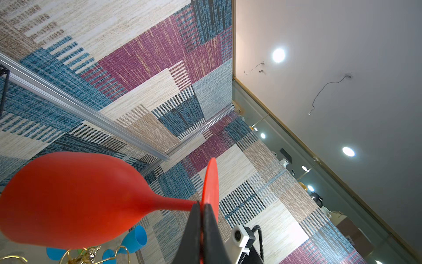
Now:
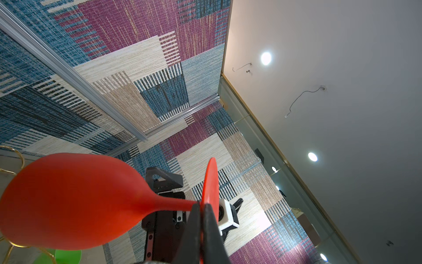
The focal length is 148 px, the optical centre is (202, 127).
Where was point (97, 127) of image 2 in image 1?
[124, 155]
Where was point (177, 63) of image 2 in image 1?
[188, 86]
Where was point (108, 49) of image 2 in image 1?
[126, 90]
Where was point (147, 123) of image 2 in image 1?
[167, 143]
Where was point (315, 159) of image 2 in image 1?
[352, 154]
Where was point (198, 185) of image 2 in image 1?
[223, 200]
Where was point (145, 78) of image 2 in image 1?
[161, 105]
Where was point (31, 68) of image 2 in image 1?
[67, 119]
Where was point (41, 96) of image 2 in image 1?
[77, 139]
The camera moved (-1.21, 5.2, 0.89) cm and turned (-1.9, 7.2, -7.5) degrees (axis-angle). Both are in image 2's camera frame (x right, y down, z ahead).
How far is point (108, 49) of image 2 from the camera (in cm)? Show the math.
Match in image 1: (126, 90)
Lens distortion: small, but non-square pixels can throw off triangulation
Estimated depth ≈ 46.1 cm
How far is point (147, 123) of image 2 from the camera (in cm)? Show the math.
Match in image 1: (167, 143)
Lens distortion: small
With the camera's turn undone = (167, 143) rotated by (1.9, -7.2, 7.5) degrees = (145, 132)
Parallax in y = 132 - 123 = 9 px, too small to triangulate
Estimated depth ≈ 90.0 cm
